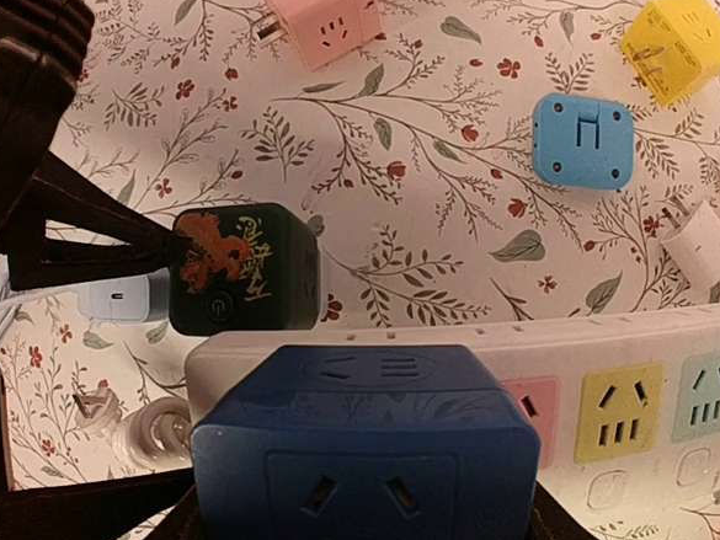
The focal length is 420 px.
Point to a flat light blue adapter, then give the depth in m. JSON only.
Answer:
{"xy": [582, 140], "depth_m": 0.217}

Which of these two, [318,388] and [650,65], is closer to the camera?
[318,388]

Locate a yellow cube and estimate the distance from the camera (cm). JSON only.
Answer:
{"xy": [680, 44], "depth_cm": 18.6}

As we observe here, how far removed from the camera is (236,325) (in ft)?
0.539

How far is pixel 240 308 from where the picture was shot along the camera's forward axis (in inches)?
6.50

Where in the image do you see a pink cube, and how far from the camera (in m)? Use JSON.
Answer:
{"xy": [320, 11], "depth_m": 0.212}

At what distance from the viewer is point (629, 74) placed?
241 millimetres

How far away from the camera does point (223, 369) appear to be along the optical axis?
121mm

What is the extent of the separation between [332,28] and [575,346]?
0.225 metres

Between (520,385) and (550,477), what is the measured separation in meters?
0.037

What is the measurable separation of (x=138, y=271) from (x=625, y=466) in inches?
7.77

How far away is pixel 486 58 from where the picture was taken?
0.254 metres

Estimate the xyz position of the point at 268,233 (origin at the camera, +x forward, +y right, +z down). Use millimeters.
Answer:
(167, -37, -15)

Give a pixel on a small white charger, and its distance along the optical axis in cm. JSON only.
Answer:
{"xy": [696, 239], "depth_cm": 20.0}

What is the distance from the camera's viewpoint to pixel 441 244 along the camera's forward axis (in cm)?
24.4

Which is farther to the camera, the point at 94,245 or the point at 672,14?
the point at 672,14

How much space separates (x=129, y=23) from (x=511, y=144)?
342mm

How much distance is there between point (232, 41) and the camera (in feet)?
0.916

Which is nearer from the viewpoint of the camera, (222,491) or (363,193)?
(222,491)

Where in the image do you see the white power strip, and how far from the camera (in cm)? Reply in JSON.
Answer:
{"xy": [542, 343], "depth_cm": 11.6}

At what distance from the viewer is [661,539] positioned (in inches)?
7.95

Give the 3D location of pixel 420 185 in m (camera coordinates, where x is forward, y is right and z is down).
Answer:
(0.250, 0.037, -0.051)

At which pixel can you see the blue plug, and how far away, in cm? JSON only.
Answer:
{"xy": [369, 454], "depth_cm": 6.0}
